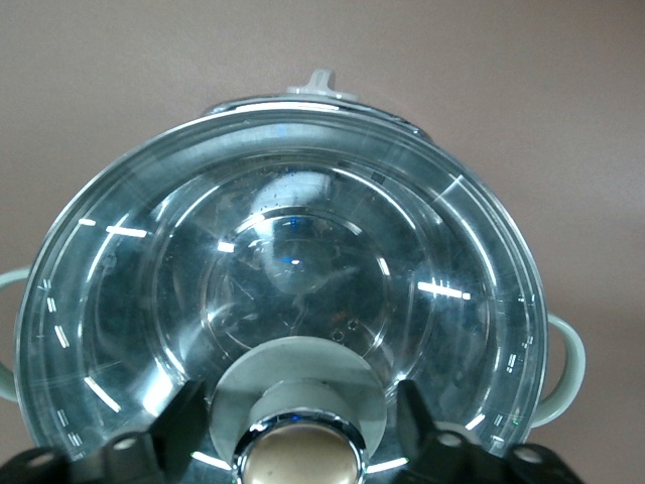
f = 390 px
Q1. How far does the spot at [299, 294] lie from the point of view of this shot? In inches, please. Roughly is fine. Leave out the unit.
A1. 8

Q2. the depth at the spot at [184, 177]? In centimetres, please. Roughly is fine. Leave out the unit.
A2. 17

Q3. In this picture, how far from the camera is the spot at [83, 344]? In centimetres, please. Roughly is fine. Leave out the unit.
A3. 18

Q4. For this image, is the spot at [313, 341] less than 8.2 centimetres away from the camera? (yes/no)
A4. no

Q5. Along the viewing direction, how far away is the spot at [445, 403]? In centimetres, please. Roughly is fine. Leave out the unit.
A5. 19

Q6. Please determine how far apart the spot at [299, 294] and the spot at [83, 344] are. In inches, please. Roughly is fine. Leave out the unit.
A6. 4

